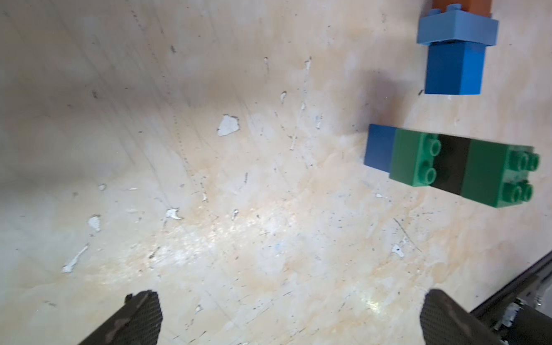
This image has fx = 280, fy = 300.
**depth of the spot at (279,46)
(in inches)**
About 6.5 inches.

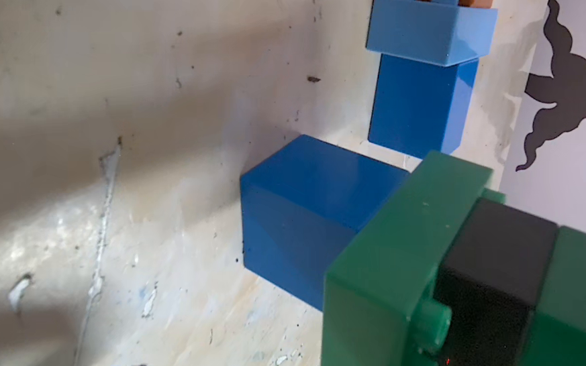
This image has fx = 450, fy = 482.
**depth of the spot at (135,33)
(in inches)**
About 3.3 inches.

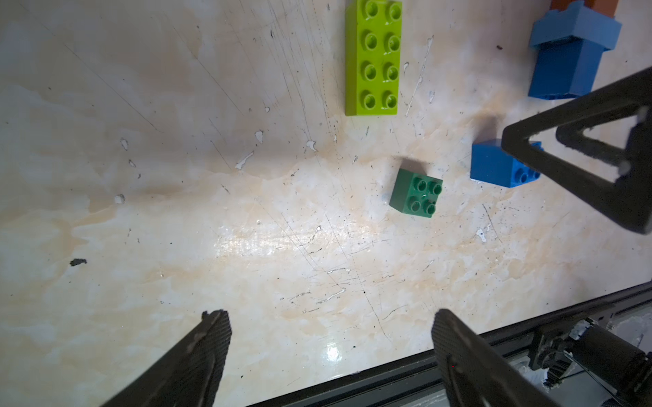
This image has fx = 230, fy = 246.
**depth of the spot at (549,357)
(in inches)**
About 13.8 inches.

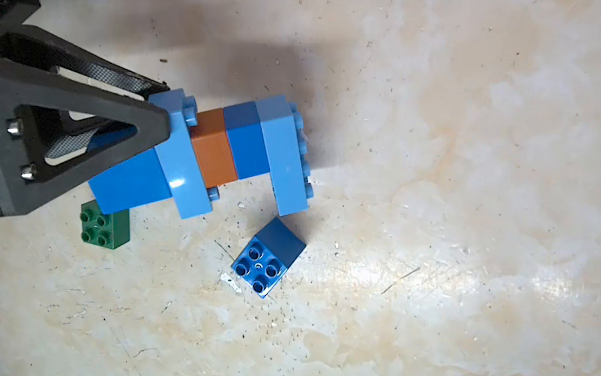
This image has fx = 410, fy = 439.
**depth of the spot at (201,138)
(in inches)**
About 9.2 inches.

